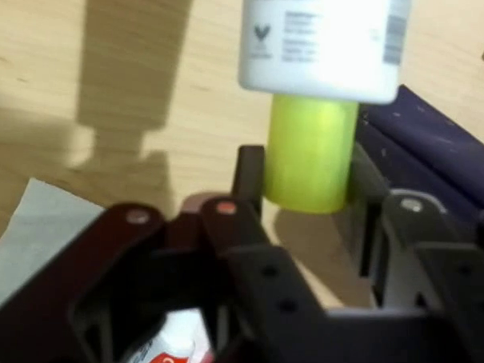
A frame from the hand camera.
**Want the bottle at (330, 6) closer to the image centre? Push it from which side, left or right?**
Right

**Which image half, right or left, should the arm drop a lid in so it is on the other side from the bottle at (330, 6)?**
Left

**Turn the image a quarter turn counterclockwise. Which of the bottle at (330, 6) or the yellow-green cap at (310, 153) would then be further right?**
The yellow-green cap

